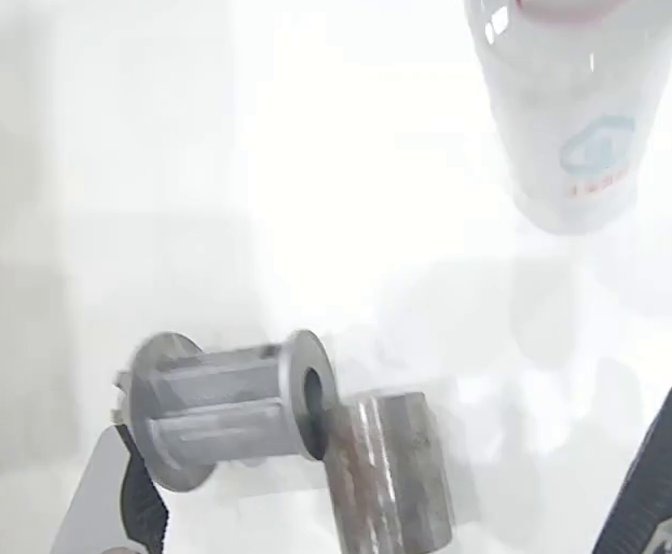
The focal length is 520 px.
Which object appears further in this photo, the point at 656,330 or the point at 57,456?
the point at 57,456

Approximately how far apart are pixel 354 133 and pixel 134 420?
133 mm

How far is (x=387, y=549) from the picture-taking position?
15.4 cm

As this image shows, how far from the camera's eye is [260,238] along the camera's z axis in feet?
0.752

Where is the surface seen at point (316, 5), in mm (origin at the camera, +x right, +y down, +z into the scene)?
(-9, -109, 235)

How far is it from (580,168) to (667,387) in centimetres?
8.5

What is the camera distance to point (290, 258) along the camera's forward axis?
0.727ft

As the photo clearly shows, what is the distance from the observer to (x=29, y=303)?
28.2 centimetres

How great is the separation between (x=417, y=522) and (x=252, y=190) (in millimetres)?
150

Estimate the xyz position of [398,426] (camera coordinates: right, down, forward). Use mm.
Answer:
(18, 50, 164)

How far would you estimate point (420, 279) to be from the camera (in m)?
0.197

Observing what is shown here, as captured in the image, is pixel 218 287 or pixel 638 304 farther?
pixel 218 287

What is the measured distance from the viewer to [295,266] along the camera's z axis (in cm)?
22.0

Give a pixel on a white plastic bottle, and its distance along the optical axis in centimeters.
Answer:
(580,42), 8.6 centimeters

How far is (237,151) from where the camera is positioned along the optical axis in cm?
24.0

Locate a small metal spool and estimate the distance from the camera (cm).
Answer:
(224, 413), 17.0 cm

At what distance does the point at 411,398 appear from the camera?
0.168m

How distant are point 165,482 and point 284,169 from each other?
0.129 meters

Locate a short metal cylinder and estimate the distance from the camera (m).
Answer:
[392,484], 0.159 m

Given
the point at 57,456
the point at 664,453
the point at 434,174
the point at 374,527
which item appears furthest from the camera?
the point at 57,456
